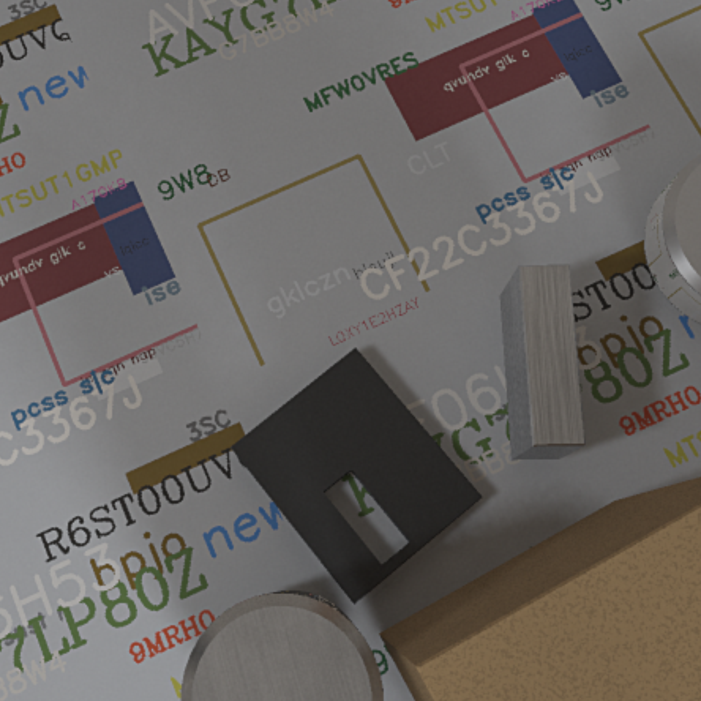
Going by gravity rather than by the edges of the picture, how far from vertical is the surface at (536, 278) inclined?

90°

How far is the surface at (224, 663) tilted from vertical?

90°

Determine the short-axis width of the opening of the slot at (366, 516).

0.6 inches

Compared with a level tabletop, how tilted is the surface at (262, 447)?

0°

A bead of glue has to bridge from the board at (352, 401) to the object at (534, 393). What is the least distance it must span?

0.9 inches

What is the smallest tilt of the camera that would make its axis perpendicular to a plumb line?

77°

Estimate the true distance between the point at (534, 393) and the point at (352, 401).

3.3 inches

